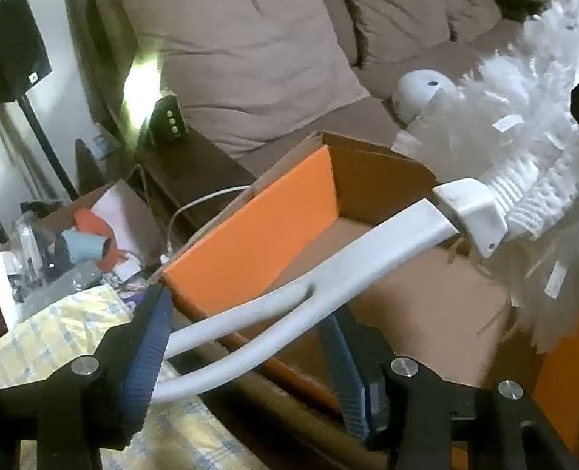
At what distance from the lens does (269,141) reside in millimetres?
826

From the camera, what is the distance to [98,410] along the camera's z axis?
6.9 cm

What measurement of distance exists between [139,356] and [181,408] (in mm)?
212

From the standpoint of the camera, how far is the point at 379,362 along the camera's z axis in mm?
90

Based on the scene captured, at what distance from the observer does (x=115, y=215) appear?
68.1 centimetres

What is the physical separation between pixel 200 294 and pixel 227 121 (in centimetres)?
54.4

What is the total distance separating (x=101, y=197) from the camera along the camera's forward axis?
698mm

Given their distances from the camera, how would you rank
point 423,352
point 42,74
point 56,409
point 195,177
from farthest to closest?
point 42,74, point 195,177, point 423,352, point 56,409

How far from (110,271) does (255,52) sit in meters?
0.56

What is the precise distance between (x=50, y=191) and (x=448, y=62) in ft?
4.40

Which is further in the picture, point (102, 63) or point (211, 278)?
point (102, 63)

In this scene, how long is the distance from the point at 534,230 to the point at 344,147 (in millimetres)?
292

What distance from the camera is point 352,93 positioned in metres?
0.94

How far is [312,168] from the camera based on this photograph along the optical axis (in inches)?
15.46

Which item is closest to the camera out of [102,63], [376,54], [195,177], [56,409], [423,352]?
[56,409]

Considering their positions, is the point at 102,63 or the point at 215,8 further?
the point at 102,63

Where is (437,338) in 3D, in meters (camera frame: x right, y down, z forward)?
(0.128, 0.090, 0.298)

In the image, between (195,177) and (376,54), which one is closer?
(195,177)

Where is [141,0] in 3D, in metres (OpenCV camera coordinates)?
(-0.307, -0.504, 0.644)

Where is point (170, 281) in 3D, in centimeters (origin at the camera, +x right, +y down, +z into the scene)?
(-8.7, 3.5, 26.4)

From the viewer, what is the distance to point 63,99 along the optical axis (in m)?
0.83

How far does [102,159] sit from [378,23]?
91.4 centimetres

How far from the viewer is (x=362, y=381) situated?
0.278ft
